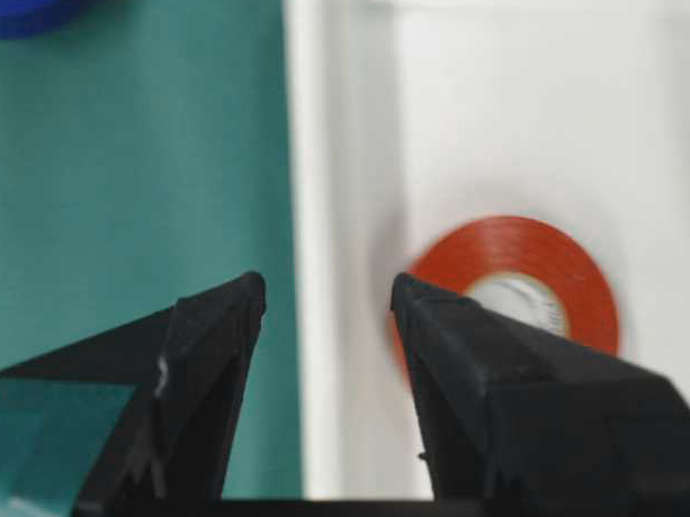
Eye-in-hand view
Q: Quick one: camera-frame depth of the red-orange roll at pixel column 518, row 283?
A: I'd say 246 mm.
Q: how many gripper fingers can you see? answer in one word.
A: two
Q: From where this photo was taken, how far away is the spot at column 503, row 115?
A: Roughly 266 mm.
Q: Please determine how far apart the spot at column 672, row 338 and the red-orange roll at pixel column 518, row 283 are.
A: Straight line: 66 mm.
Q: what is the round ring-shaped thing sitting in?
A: it's sitting inside a white tray or box.
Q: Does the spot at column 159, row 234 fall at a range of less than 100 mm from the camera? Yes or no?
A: no
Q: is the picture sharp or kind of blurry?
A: it's kind of blurry, with soft edges on the things in the background.
